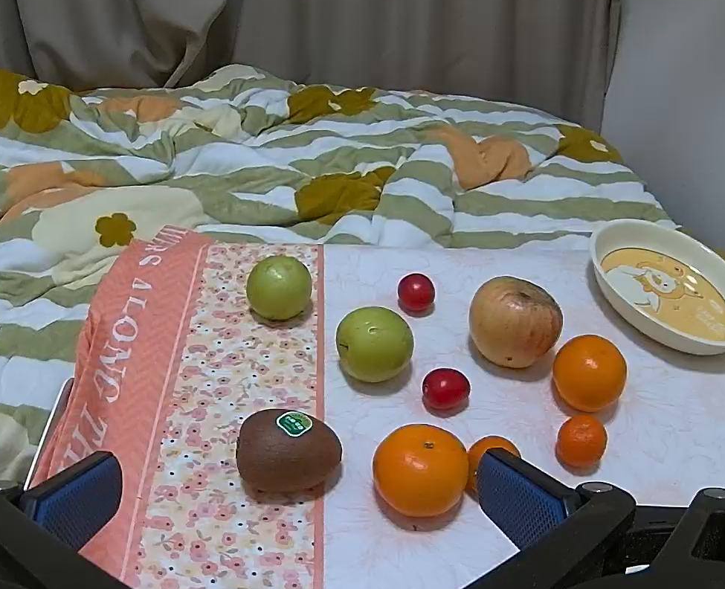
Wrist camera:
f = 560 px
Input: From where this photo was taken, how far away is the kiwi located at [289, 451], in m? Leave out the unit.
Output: 0.306
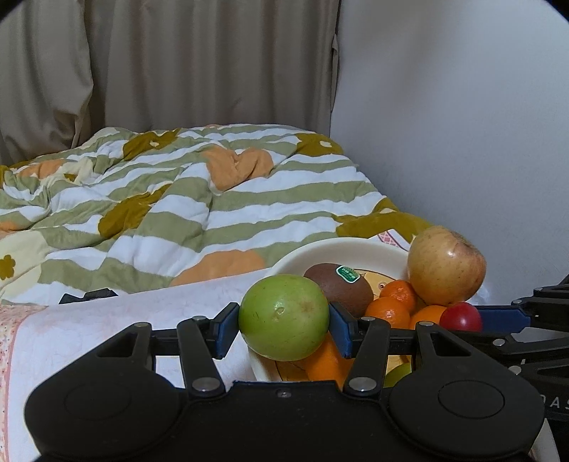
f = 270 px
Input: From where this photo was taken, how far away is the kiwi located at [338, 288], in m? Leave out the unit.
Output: 0.199
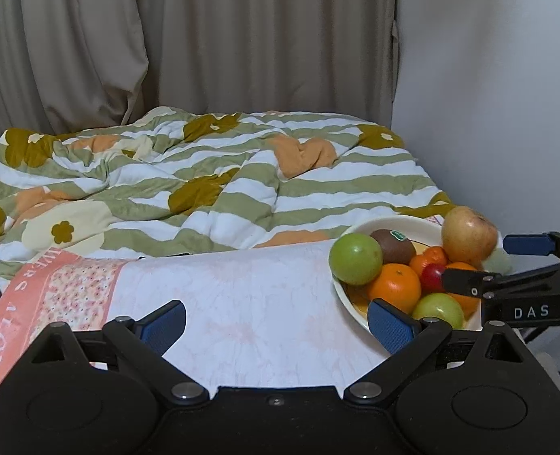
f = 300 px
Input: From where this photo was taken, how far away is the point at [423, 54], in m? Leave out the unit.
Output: 0.940
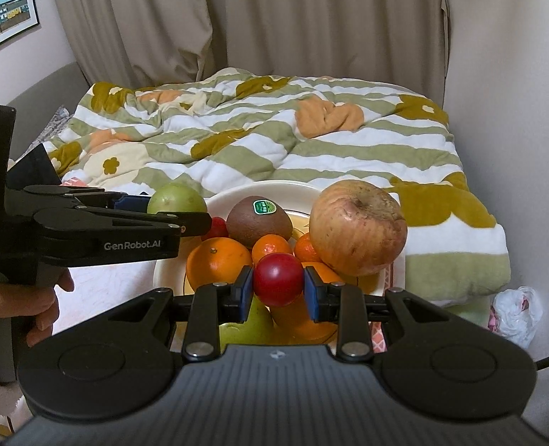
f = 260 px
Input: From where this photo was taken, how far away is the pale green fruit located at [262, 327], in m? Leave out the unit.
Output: 0.171
